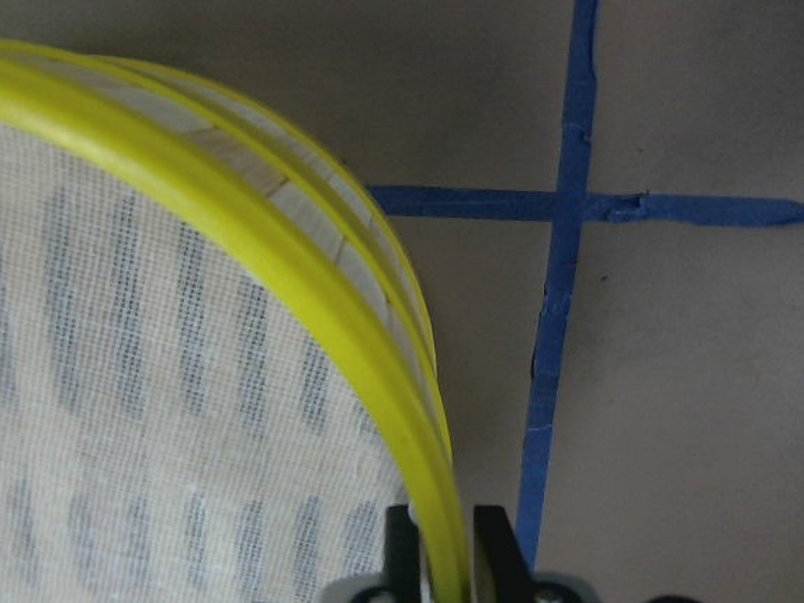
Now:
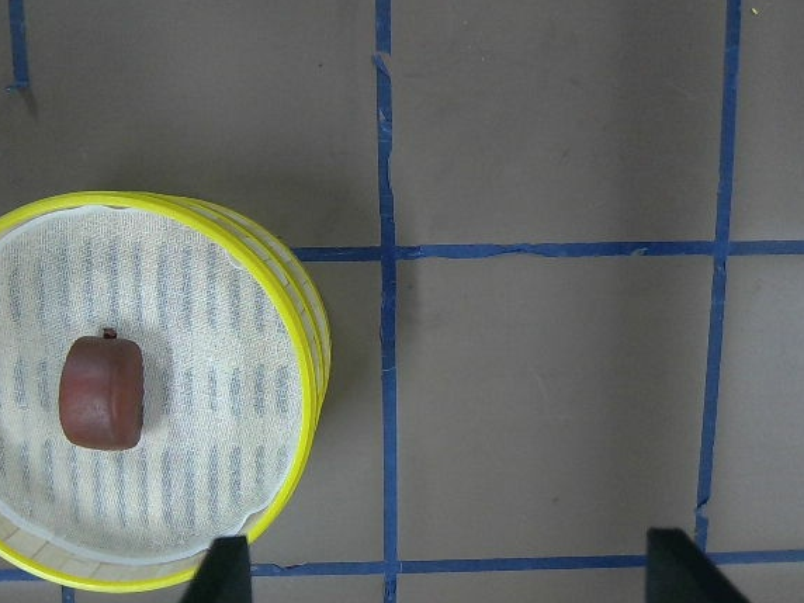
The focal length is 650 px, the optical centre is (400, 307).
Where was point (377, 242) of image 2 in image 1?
[550, 183]
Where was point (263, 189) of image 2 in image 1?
[314, 50]
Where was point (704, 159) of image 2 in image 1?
out of view
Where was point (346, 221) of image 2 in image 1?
[489, 133]
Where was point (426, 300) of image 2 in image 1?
[632, 304]
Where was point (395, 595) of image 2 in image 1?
out of view
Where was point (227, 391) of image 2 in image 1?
[231, 552]
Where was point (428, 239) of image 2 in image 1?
[655, 183]
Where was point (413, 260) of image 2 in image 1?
[621, 224]
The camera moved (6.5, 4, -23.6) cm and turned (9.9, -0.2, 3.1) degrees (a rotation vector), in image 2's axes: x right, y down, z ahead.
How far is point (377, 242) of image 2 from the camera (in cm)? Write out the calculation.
Match in image 1: (550, 183)
Lens distortion: small
With the camera's turn undone = (550, 183) rotated by (-9.9, 0.2, -3.1) degrees = (546, 289)
Shift in x = 546 - 377 = 169 px
Pixels from centre = 546 - 400 = 146 px
Depth = (focal length * move right - pixels from centre * move ahead) / shift = (650 * 6.5 - 146 * (-23.6)) / 169 = (4225 - (-3445.6)) / 169 = 7670.6 / 169 = 45.4 cm
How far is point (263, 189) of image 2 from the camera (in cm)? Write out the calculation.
Match in image 1: (314, 50)
Lens distortion: small
With the camera's turn undone = (314, 50) rotated by (-9.9, 0.2, -3.1) degrees = (310, 177)
Shift in x = 310 - 263 = 47 px
Pixels from centre = 310 - 400 = -90 px
Depth = (focal length * move right - pixels from centre * move ahead) / shift = (650 * 6.5 - (-90) * (-23.6)) / 47 = (4225 - 2124) / 47 = 2101 / 47 = 44.7 cm
